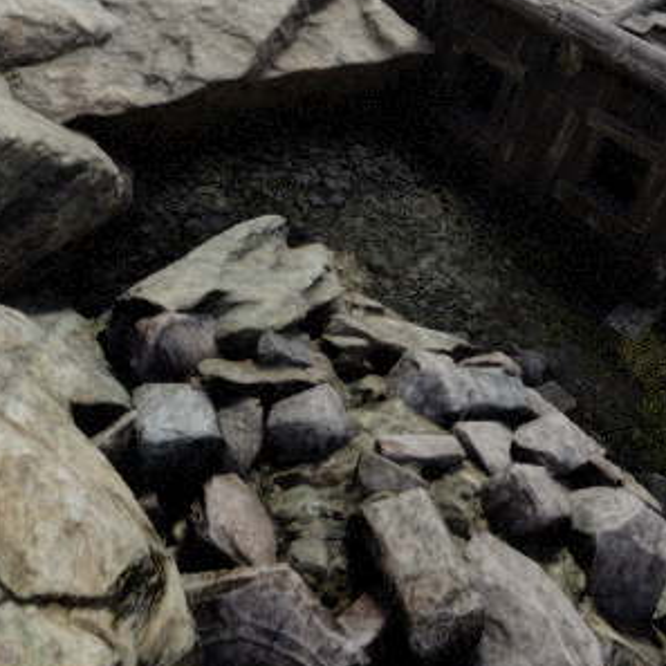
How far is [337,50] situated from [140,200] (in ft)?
9.99

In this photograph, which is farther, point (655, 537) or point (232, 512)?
point (655, 537)

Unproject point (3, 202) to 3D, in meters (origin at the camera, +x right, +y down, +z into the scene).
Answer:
(-2.59, -1.10, 6.20)

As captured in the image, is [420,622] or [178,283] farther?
[178,283]

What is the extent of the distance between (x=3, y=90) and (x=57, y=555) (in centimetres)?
495

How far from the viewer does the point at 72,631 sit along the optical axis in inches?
125

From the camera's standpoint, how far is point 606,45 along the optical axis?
789cm

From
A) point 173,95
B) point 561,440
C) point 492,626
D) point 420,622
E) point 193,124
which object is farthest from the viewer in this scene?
point 193,124

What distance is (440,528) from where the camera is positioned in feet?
16.7

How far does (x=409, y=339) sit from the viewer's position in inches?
292

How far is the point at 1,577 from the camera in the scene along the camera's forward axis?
309cm

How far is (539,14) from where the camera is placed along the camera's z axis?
27.2 feet

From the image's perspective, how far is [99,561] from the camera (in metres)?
3.51

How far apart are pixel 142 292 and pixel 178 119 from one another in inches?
101

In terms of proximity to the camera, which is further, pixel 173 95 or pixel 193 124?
pixel 193 124

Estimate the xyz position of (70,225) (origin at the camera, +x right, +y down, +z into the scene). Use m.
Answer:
(-2.25, -1.00, 6.72)

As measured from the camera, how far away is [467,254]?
929 centimetres

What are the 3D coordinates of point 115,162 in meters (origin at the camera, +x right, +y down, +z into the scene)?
(-2.18, -1.79, 7.63)

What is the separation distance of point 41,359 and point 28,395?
725 mm

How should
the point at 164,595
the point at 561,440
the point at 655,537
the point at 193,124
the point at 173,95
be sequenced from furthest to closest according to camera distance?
the point at 193,124 > the point at 173,95 > the point at 561,440 > the point at 655,537 > the point at 164,595

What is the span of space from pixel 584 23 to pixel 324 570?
6789 mm

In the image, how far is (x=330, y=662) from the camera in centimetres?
456

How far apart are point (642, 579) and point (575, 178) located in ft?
17.2
